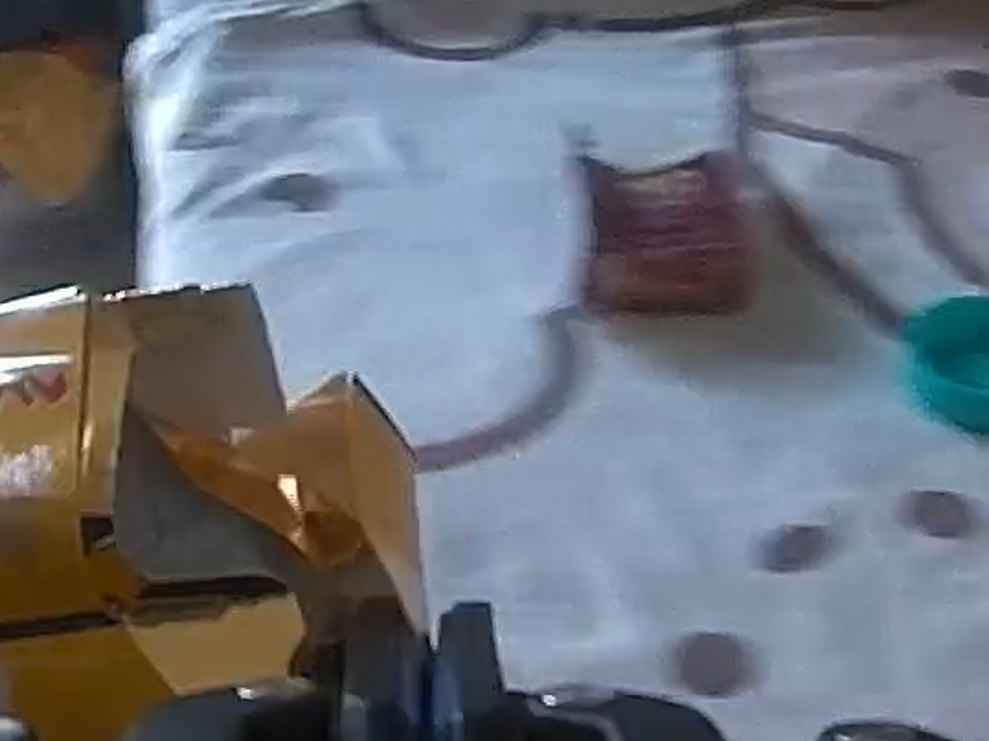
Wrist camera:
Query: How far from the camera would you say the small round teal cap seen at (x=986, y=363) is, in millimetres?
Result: 392mm
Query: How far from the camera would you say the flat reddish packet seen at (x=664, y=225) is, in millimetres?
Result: 431mm
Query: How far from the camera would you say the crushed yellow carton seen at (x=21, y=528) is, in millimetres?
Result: 138mm
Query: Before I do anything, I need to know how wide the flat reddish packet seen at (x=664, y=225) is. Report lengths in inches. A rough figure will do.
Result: 2in
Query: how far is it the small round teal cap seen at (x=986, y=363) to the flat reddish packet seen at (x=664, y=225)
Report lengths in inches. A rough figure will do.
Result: 4in
